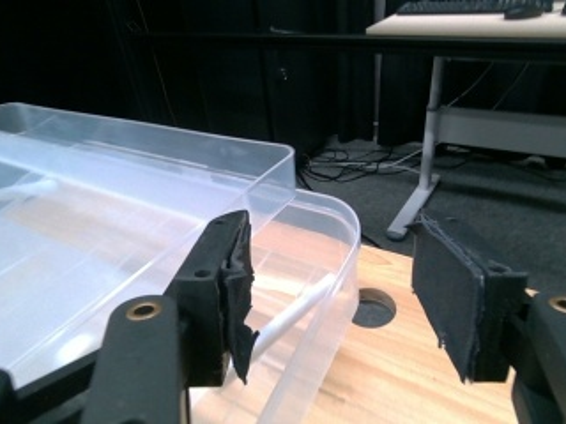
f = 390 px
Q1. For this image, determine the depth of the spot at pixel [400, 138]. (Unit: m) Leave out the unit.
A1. 2.061

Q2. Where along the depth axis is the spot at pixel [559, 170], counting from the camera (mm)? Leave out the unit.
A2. 1693

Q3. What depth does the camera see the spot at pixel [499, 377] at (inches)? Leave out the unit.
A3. 2.9

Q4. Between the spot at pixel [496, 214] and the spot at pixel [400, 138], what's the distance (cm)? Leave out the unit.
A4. 73.0

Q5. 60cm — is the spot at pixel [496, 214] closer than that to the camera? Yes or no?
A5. No.

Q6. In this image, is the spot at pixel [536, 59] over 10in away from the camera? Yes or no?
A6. Yes.

